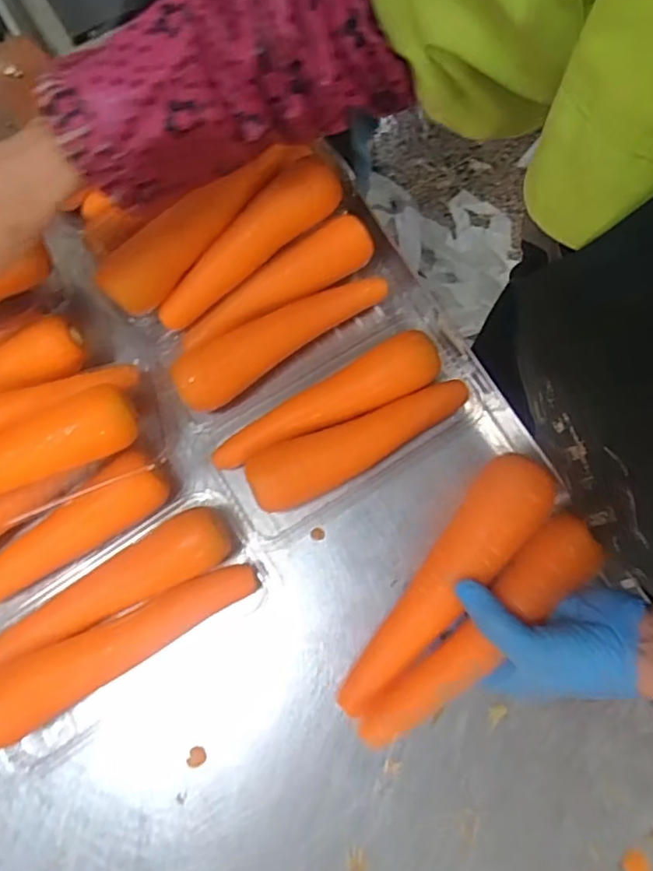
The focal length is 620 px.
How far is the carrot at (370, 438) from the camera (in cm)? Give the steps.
Edges: (246, 481), (468, 397)
True span ~ 19.0 cm
Apparent span = sqrt((468 - 246)**2 + (481 - 397)**2) = 237 px
Distance = focal length * true span / apparent span = 620 * 19.0 / 237 = 49.7 cm
